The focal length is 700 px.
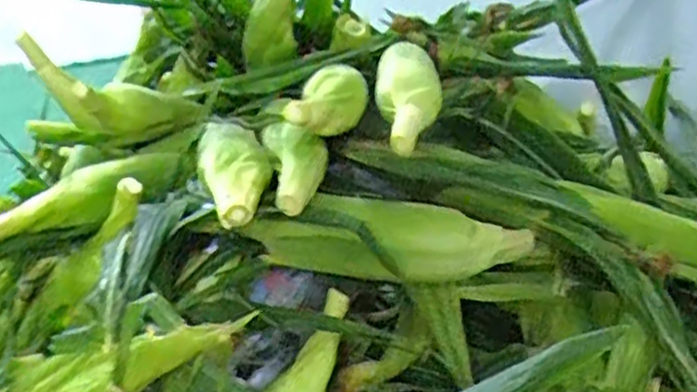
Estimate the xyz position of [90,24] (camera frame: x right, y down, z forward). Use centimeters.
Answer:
(-57.5, -38.2, 158.9)

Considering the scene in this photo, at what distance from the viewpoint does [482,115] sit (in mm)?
722

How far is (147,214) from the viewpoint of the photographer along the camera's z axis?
0.55 metres

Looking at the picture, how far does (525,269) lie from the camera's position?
23.74 inches

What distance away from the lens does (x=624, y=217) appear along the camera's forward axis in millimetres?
611

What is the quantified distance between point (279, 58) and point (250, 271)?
14.20 inches

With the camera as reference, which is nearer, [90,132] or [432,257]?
[432,257]

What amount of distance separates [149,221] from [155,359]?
0.13 metres

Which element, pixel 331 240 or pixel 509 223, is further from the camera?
pixel 509 223

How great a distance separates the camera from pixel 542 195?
607 millimetres

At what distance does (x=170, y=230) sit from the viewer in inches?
21.35

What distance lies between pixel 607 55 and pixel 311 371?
76.9 cm

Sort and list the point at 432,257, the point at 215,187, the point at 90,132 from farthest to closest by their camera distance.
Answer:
the point at 90,132
the point at 432,257
the point at 215,187

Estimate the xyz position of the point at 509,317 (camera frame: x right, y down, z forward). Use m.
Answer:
(0.137, 0.104, 0.594)

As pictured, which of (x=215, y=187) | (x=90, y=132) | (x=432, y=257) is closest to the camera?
(x=215, y=187)

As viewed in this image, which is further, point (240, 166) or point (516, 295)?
point (516, 295)

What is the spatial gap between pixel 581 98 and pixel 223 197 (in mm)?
428

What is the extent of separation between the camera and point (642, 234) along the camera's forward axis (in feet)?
1.97

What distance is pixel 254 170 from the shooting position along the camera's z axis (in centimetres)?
53.6

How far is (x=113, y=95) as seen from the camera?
0.73 metres

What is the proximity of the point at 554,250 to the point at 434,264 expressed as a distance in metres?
0.11

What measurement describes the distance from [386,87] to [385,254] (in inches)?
5.75

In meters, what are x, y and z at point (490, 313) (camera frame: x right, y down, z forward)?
(0.122, 0.101, 0.597)
